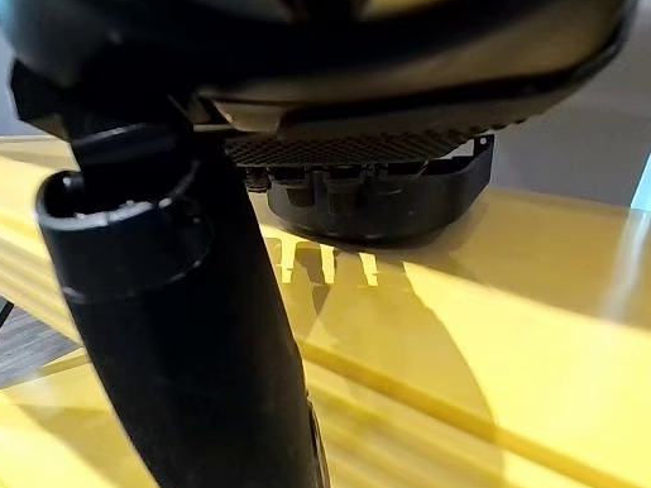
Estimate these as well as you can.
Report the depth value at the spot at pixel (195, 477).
7 centimetres
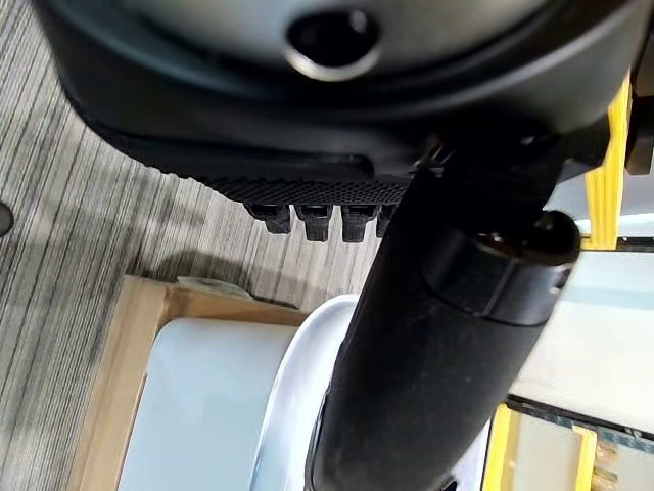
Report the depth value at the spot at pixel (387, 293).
7 centimetres
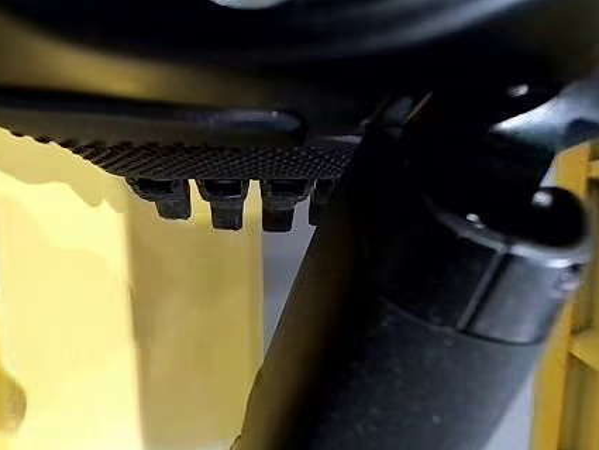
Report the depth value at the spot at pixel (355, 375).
7 centimetres
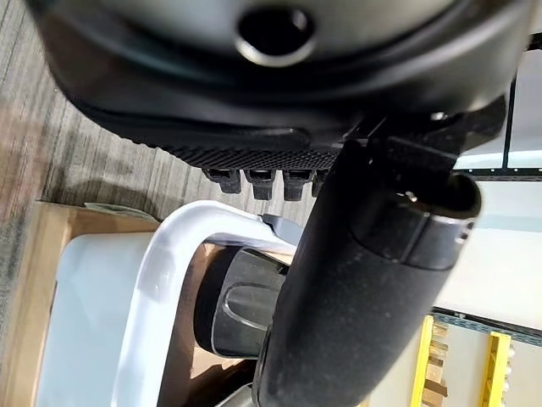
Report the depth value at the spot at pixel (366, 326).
7 centimetres
